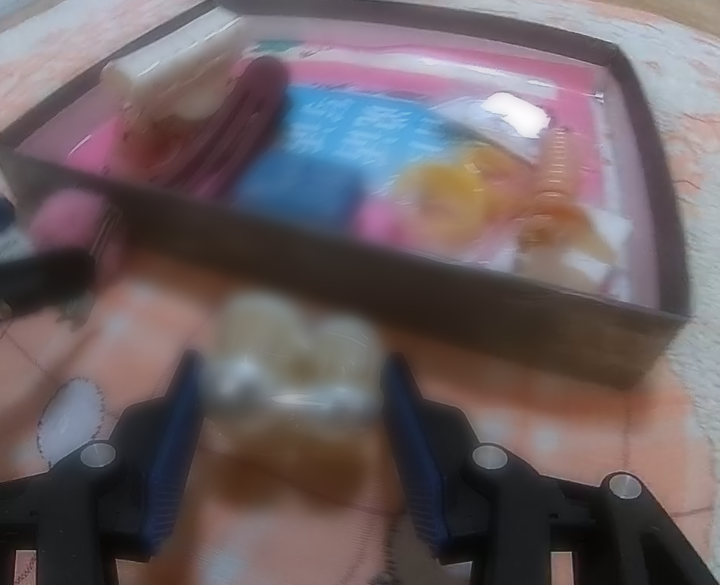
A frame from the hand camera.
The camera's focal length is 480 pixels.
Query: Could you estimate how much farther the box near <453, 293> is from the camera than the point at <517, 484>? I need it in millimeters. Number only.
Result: 64
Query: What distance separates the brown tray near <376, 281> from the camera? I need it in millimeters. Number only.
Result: 143
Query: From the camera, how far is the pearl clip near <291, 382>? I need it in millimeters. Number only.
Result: 103
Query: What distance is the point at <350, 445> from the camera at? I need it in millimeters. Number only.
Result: 121
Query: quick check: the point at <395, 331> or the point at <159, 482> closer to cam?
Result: point at <159, 482>
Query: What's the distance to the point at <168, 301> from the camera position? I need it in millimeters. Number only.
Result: 163
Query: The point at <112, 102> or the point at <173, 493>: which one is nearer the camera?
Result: point at <173, 493>
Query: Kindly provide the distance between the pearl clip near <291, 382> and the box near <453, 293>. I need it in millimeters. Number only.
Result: 56
